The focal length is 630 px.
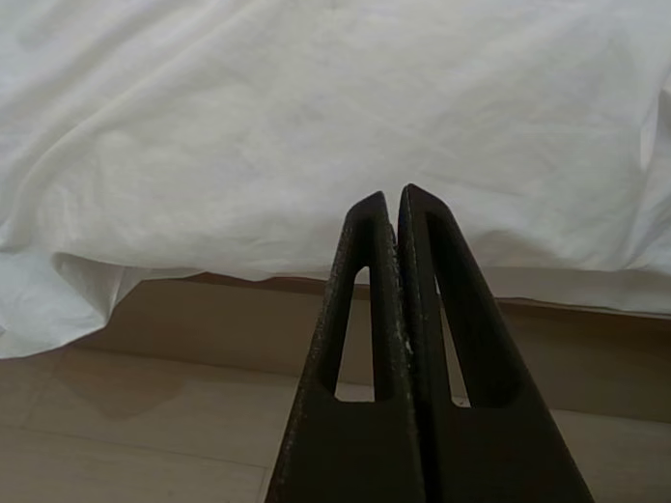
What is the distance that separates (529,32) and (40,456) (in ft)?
2.687

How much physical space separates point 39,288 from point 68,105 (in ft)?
0.514

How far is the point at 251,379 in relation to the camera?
2.915 ft

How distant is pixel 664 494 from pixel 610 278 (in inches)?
15.27

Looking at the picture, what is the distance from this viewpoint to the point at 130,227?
1.303ft

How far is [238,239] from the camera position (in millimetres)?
386

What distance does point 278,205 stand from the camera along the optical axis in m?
0.374

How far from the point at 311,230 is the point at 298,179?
3.2 cm

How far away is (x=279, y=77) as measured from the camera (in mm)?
360

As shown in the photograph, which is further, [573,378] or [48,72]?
[573,378]

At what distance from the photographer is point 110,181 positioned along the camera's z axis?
1.285ft

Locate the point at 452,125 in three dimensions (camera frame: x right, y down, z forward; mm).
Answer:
(65, -70, 348)

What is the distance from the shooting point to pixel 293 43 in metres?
0.356

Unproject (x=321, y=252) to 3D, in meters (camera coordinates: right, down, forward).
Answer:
(-0.008, 0.000, 0.385)

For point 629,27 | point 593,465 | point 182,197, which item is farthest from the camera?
point 593,465

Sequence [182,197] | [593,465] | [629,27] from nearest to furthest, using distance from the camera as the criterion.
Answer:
[629,27], [182,197], [593,465]

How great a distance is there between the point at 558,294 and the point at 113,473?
2.029 feet

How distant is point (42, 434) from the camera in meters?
0.869

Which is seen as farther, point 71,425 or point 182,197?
point 71,425

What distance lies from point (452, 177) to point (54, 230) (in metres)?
0.265

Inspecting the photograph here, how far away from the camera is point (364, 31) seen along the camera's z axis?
34.7cm

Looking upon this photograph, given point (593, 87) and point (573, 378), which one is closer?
point (593, 87)

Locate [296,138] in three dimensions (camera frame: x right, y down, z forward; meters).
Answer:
(-0.022, -0.065, 0.364)
